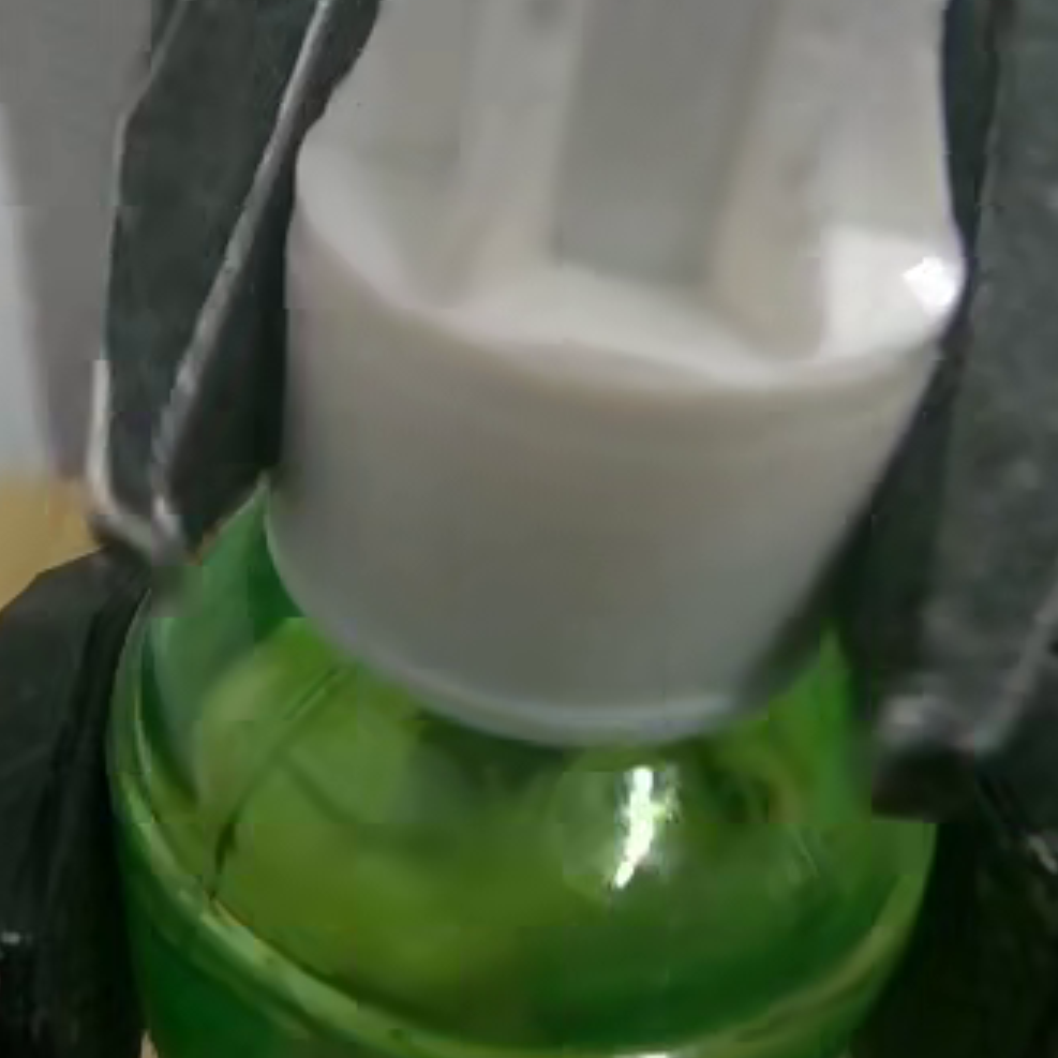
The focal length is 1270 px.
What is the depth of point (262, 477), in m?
0.063
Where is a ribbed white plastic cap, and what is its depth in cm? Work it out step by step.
Position in the image: (631, 268)
Opposite edges: (299, 183), (950, 231)
Size in the image = sqrt((950 - 299)**2 + (231 - 183)**2) = 653 px
Actual size ~ 2.8 cm
Depth = focal length * actual size / size in the image = 1270 * 2.8 / 653 = 5.4 cm
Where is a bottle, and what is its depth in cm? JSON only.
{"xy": [574, 561], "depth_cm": 5.4}
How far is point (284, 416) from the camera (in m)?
0.061
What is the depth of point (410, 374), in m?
0.053
